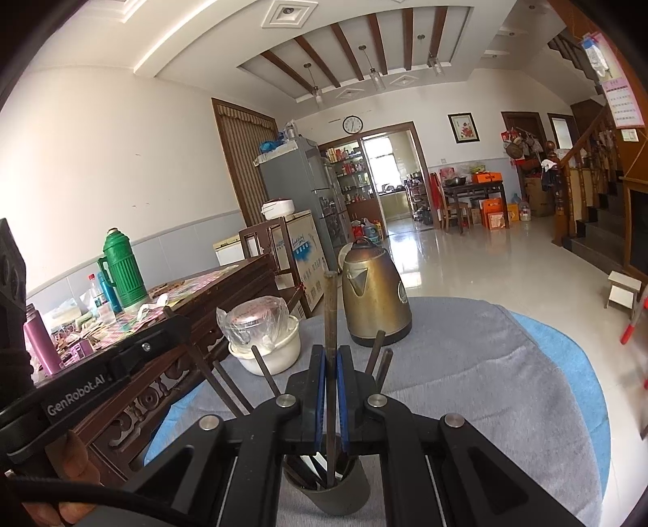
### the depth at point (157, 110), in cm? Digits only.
130

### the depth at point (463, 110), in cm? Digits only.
303

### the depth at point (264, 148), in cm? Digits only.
255

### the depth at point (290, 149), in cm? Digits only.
254

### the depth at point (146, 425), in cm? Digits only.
39

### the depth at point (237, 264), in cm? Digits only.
93

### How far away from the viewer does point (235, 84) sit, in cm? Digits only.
203

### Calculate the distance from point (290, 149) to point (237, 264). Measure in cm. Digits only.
220

